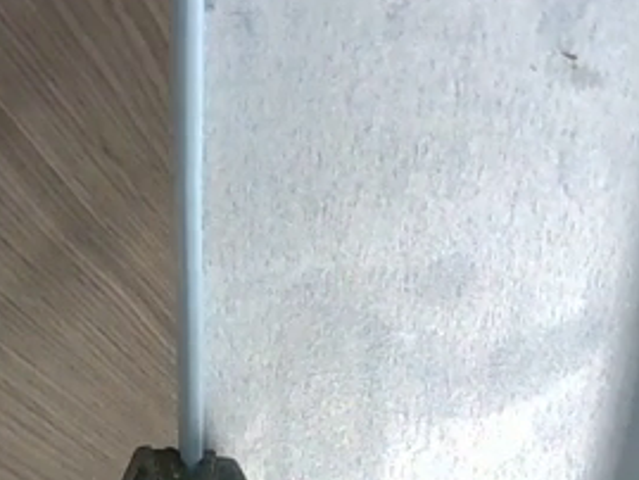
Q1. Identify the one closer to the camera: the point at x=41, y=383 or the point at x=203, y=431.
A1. The point at x=203, y=431.

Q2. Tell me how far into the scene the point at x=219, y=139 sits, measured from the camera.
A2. 0.129 m.

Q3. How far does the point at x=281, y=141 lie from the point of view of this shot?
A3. 0.132 m.

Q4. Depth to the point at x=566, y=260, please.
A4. 0.149 m.

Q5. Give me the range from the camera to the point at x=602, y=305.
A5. 0.153 m.

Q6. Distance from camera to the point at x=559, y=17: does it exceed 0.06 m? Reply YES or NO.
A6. YES.

